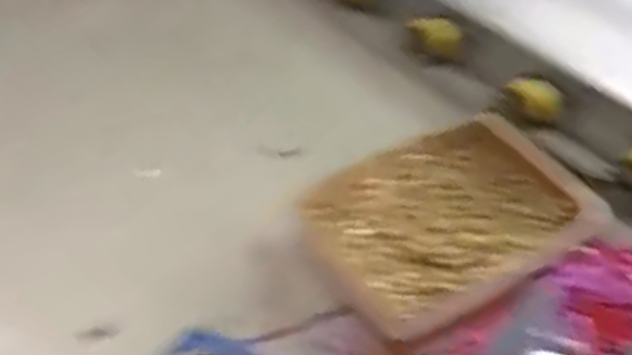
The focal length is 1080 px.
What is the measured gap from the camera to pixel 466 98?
3.577ft

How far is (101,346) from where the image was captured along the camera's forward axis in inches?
36.48

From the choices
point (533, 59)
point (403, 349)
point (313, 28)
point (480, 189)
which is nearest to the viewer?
point (403, 349)

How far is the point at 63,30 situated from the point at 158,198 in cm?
36.2

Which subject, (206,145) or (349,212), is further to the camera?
(206,145)

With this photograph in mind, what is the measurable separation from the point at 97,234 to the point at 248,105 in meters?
0.21

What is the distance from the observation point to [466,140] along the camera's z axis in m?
1.01

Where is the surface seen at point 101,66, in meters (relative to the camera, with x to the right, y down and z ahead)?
(-0.243, -0.127, 1.294)

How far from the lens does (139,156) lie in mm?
1131

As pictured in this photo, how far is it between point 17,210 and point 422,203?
40.3 cm

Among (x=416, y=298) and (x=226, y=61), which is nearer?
(x=416, y=298)

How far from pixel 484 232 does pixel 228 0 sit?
0.54 m

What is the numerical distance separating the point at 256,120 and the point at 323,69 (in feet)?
0.29

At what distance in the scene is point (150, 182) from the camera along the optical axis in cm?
109.4

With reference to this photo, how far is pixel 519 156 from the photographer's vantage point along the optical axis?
0.97 metres

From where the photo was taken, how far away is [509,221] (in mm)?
923

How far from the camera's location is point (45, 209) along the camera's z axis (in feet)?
3.58

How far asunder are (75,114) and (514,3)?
49.1 centimetres

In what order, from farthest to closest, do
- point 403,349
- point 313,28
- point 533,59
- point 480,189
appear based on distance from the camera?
point 313,28 > point 533,59 > point 480,189 > point 403,349

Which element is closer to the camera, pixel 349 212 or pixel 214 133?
pixel 349 212

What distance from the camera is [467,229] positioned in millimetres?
924

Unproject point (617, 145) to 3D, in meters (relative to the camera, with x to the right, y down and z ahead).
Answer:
(0.289, -0.031, 1.017)

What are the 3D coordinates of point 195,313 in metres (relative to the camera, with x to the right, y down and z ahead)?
(-0.103, 0.117, 0.949)
